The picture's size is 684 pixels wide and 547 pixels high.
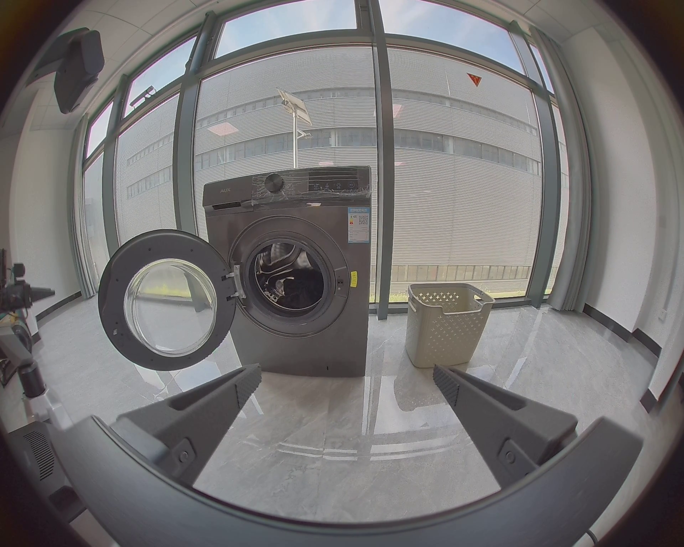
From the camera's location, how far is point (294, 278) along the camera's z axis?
2.148 feet

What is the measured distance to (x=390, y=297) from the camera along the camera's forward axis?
130.2 cm

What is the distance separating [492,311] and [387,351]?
3.340ft

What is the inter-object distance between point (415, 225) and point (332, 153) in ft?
2.31

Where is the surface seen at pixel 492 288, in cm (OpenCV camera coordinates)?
(122.4, 12.3, 126.7)

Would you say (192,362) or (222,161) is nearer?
(192,362)

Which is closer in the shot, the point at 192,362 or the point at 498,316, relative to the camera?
the point at 192,362

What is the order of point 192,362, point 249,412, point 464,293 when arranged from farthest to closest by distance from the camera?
point 464,293
point 249,412
point 192,362

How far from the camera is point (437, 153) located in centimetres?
97.7

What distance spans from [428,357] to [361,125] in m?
1.36

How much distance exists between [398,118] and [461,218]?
0.77 m

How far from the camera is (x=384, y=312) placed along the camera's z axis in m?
1.22

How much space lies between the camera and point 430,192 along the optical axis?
3.477ft

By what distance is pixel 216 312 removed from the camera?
1.808 feet

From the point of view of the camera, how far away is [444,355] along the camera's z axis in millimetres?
745

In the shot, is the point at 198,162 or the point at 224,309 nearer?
the point at 224,309

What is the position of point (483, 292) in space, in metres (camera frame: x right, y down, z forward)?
(0.686, 0.094, 0.775)

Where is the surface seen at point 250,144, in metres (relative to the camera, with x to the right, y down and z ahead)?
(-0.630, -0.880, 1.020)

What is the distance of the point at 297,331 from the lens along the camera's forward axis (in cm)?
68.7

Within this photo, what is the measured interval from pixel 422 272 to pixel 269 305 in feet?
3.32

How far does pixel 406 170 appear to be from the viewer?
1021mm

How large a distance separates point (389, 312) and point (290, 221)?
0.99 meters

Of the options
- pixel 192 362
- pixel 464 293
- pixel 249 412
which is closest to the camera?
pixel 192 362
